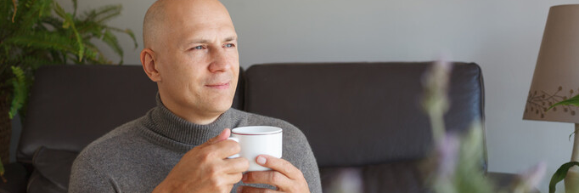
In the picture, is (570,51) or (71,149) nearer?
(570,51)

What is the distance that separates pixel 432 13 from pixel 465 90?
500 mm

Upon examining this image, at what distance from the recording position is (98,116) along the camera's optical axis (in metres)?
1.89

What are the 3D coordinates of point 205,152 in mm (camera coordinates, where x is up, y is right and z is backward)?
(-81, -122, -755)

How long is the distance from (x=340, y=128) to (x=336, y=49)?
0.57m

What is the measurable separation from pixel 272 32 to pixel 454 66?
849mm

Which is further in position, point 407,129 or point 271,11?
point 271,11

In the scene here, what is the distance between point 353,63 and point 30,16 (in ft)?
4.22

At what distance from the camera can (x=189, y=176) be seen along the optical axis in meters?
0.79

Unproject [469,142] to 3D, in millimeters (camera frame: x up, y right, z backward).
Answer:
(-20, 80, -233)

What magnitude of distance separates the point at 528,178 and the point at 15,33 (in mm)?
2224

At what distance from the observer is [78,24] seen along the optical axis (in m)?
2.24

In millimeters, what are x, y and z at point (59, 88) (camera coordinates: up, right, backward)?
(29, -861, -1942)

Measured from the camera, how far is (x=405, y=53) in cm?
220

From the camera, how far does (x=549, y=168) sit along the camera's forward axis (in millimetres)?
291

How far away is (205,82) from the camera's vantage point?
964 millimetres

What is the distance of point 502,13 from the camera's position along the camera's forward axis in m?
2.08

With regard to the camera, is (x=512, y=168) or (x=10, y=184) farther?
(x=512, y=168)

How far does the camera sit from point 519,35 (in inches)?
81.2

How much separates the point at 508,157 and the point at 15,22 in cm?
208

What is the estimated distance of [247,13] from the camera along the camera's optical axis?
233 cm

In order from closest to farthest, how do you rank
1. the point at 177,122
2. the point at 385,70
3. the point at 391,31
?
the point at 177,122
the point at 385,70
the point at 391,31

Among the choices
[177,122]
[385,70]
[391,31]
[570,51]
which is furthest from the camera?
[391,31]
